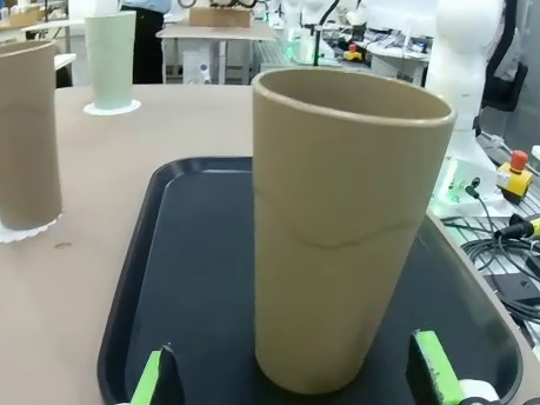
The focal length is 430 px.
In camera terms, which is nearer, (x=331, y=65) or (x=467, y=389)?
(x=467, y=389)

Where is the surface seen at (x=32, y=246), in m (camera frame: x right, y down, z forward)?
(-0.202, 0.035, 0.321)

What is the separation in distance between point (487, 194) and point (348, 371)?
2.269ft

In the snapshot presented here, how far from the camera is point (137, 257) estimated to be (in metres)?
0.30

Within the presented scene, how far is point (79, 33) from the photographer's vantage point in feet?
10.64

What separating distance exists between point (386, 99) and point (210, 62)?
1992 millimetres

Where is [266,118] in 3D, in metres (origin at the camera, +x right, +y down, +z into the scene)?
(-0.001, -0.031, 0.157)

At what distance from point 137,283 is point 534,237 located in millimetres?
692

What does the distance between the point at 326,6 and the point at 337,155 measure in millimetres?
2196

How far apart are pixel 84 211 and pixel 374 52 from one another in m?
2.11

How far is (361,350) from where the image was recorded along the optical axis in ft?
0.70

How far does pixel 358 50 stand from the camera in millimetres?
2393

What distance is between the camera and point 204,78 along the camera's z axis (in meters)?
2.00

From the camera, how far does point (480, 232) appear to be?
678 millimetres

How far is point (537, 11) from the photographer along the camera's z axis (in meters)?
3.07

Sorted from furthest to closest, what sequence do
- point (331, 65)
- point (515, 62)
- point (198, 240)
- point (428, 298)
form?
1. point (515, 62)
2. point (331, 65)
3. point (198, 240)
4. point (428, 298)

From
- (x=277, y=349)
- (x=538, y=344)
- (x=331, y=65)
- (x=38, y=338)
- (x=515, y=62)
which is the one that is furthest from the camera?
(x=515, y=62)

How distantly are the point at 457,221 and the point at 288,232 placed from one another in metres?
0.63

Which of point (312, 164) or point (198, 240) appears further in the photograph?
point (198, 240)

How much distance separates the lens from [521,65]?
260.3cm

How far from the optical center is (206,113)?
0.66 meters

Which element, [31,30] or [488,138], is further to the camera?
[488,138]

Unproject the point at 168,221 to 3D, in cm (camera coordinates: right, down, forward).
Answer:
(-8.9, 1.7, 36.7)
